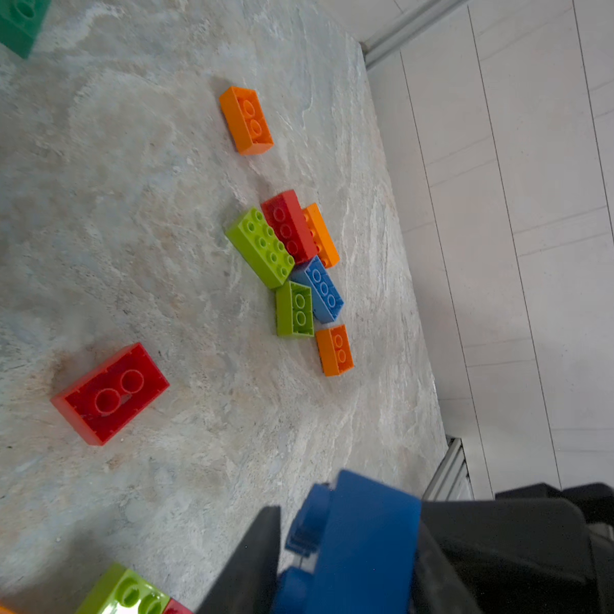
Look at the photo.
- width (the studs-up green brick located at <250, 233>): 1.3 inches.
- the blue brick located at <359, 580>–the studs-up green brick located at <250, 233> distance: 10.5 inches.
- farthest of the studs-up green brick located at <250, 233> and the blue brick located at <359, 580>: The studs-up green brick.
